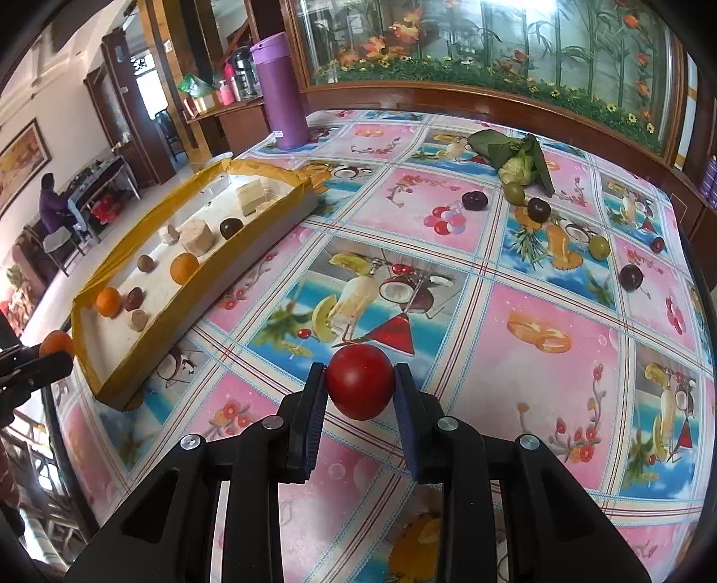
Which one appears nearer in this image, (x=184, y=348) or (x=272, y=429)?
(x=272, y=429)

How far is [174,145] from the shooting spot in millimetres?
3199

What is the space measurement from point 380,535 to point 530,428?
104 mm

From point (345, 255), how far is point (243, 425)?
6.06 inches

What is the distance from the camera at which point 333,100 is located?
1.111m

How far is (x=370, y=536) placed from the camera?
0.104 metres

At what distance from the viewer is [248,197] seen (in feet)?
0.908

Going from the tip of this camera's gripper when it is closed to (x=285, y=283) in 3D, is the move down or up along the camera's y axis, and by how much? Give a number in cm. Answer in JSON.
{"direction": "up", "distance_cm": 5.0}

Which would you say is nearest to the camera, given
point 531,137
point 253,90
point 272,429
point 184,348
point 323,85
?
point 272,429

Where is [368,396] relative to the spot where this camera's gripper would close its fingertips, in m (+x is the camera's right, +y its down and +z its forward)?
(0.004, 0.001, -0.025)

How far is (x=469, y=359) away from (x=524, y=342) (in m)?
0.043

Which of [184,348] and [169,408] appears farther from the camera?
[184,348]

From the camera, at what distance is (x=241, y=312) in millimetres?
209

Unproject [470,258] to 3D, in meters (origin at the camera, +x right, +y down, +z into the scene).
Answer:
(0.093, -0.034, 0.210)

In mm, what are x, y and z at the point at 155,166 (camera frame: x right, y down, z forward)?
(-2637, -1751, 2591)

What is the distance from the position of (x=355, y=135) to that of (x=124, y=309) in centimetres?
44.0

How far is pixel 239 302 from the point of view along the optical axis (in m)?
0.215

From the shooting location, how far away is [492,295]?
186 millimetres

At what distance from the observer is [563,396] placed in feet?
0.432

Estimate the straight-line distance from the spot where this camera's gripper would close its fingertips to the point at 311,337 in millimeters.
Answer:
67

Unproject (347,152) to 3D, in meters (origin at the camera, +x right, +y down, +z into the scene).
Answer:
(-0.013, -0.223, 0.375)

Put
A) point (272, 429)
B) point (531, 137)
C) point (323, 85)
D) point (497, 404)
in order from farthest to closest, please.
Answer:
point (323, 85) > point (531, 137) > point (497, 404) > point (272, 429)

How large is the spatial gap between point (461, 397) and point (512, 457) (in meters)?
0.087

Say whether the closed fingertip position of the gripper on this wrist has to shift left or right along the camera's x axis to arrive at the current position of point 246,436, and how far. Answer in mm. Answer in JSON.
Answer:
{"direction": "left", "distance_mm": 33}

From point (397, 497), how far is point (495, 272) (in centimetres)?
17.4

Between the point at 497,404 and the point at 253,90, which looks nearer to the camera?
the point at 497,404

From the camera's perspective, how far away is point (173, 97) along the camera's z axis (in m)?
1.345
